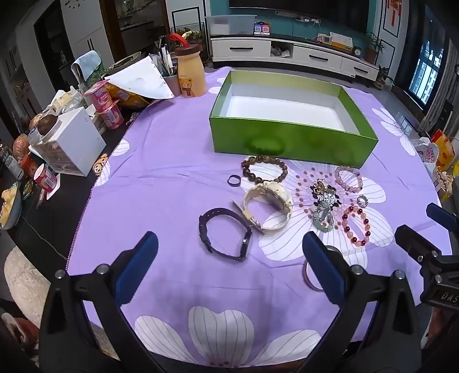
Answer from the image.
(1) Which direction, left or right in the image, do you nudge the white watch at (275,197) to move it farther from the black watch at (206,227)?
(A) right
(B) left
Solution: (A)
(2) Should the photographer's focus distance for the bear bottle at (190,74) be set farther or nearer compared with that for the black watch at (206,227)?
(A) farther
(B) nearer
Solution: (A)
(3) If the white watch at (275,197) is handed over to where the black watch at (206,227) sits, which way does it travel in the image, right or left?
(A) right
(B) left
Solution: (B)
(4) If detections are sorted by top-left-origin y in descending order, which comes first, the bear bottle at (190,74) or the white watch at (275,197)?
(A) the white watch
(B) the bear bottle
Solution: (A)
